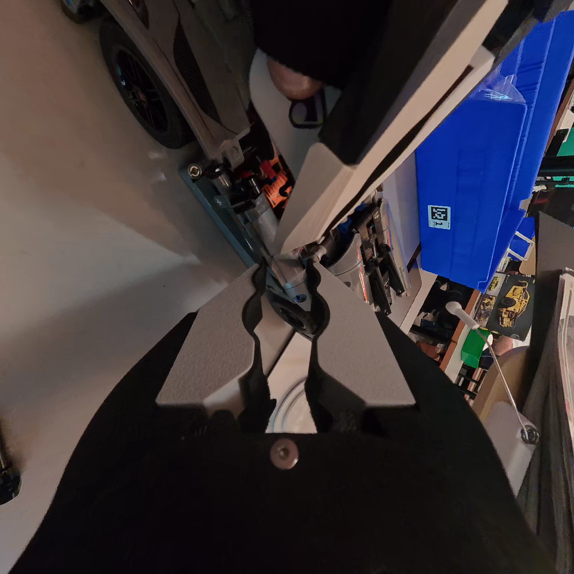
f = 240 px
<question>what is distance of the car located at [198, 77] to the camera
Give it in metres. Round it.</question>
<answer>0.09 metres.</answer>
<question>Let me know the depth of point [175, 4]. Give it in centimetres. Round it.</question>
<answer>8 centimetres.</answer>
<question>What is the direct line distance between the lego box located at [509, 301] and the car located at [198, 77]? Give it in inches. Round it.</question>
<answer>79 inches.</answer>
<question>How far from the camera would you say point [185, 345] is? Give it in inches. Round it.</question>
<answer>3 inches.</answer>
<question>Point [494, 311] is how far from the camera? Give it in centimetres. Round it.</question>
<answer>155 centimetres.</answer>
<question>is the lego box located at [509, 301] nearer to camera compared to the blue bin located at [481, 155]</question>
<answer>No.</answer>
